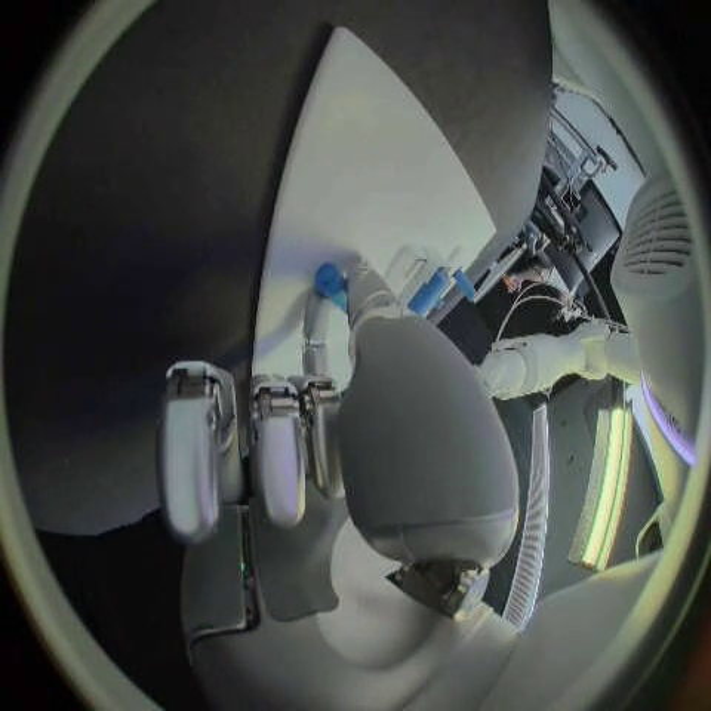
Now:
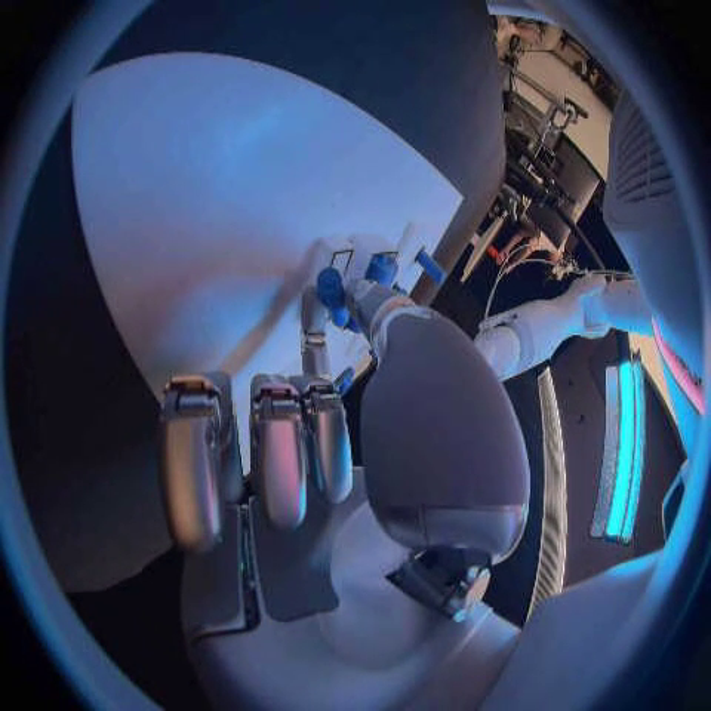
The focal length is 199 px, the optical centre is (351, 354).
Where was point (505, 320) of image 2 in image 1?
[515, 345]
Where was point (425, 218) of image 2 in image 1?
[468, 243]
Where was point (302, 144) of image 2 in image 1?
[423, 176]
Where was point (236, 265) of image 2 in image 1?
[357, 246]
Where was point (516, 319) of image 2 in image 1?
[525, 346]
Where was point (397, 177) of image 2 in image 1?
[461, 210]
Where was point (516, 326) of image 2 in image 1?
[524, 353]
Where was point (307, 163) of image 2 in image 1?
[420, 190]
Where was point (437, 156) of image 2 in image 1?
[489, 198]
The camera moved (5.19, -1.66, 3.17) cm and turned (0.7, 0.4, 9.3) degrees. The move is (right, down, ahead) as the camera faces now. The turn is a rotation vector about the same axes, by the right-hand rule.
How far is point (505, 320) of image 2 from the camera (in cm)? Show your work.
Match in image 1: (515, 345)
Lens distortion: too large to triangulate
Depth ≈ 35.5 cm
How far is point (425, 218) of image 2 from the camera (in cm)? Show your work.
Match in image 1: (468, 243)
Lens distortion: too large to triangulate
Depth ≈ 20.9 cm
